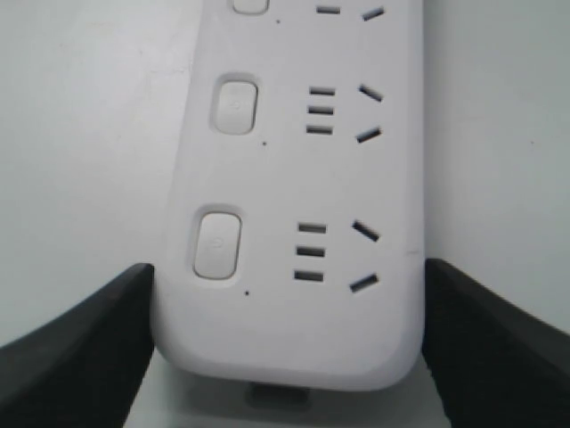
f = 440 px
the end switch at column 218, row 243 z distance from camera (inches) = 4.2
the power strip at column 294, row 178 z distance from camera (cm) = 11.1
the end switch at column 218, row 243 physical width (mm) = 10
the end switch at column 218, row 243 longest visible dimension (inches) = 0.6
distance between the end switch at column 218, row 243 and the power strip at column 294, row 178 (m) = 0.025
